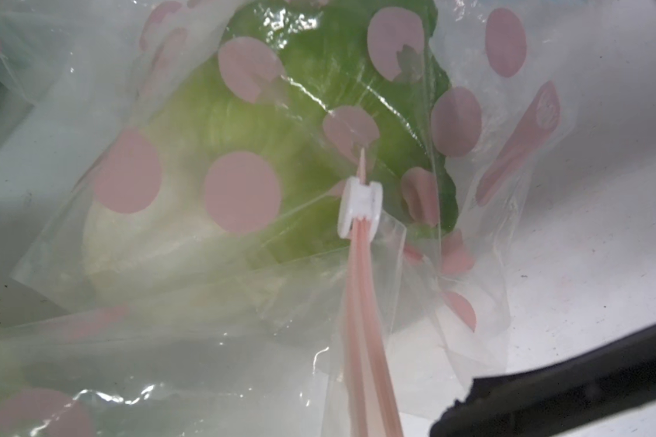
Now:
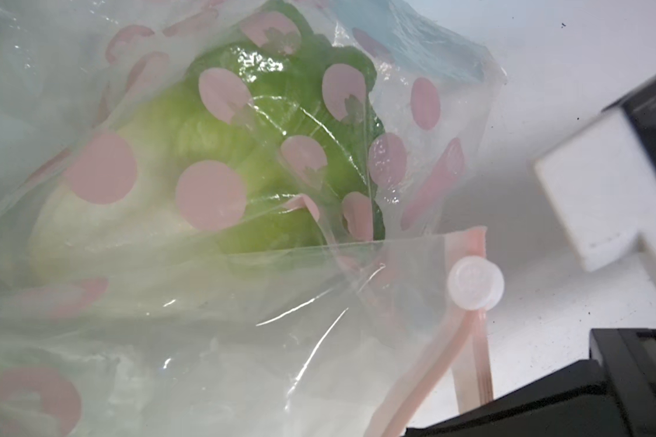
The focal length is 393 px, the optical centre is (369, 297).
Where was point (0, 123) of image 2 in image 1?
[68, 133]
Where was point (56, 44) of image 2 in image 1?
[111, 42]
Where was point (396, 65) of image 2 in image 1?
out of view
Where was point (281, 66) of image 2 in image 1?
[315, 23]
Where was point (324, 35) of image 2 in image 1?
out of view
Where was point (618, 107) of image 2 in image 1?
out of view
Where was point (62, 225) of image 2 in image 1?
[94, 240]
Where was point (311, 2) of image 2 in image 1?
out of view
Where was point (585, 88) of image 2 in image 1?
out of view
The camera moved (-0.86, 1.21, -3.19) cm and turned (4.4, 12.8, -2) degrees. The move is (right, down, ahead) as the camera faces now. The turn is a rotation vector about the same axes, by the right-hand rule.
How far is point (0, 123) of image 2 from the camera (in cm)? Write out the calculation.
Same point in image 1: (68, 133)
Lens distortion: small, but non-square pixels can throw off triangulation
Depth by eye ≈ 21.9 cm
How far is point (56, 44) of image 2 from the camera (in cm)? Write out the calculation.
Same point in image 1: (111, 42)
Lens distortion: small, but non-square pixels can throw off triangulation
Depth by eye ≈ 23.4 cm
